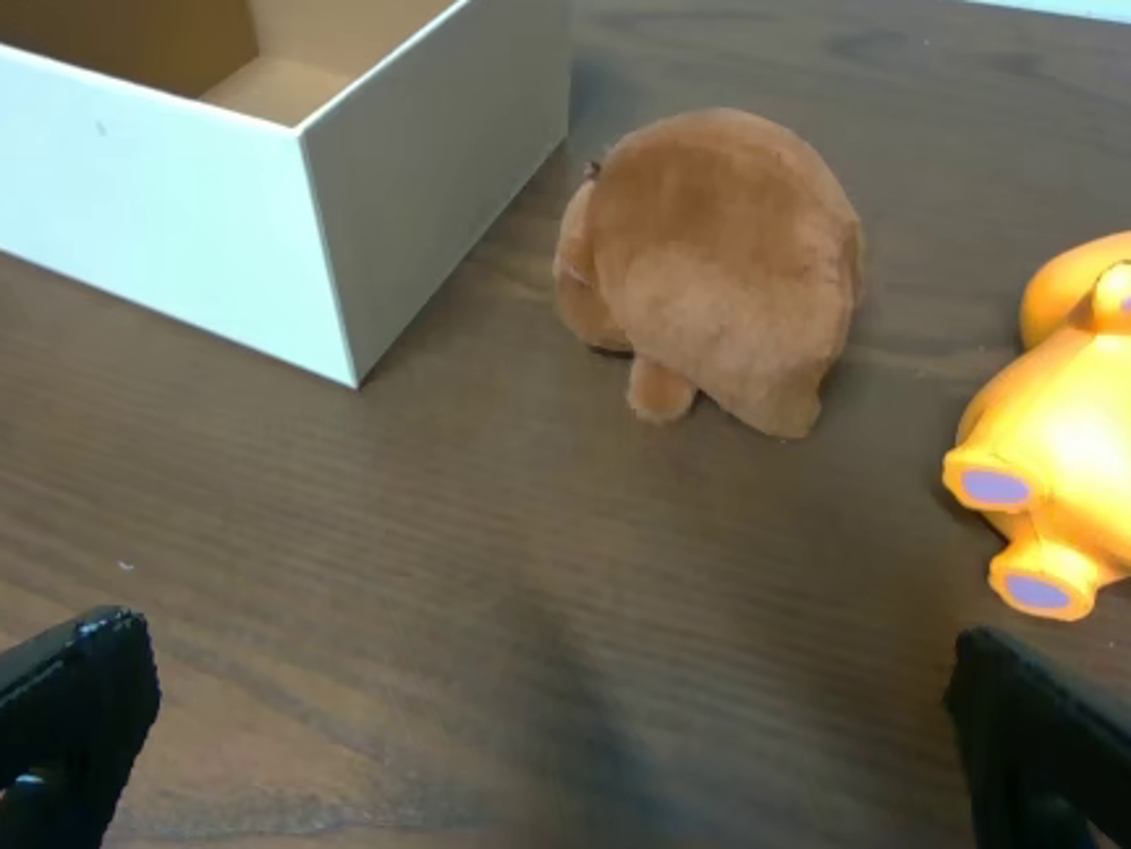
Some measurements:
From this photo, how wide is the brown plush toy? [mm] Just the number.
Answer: 93
